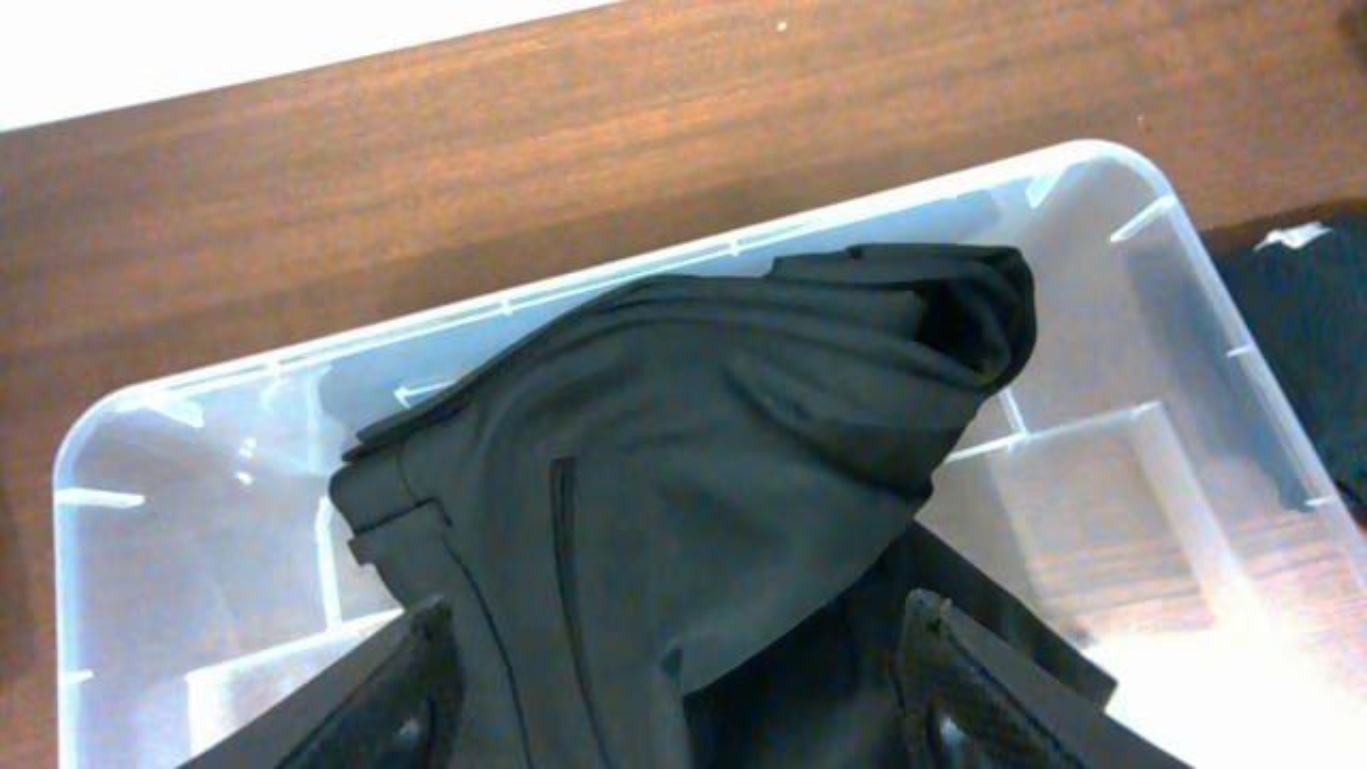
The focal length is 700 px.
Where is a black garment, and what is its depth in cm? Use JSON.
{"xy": [652, 490], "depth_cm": 25.7}
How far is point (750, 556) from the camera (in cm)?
24.8
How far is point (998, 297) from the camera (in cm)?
25.5
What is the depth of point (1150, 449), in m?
0.351
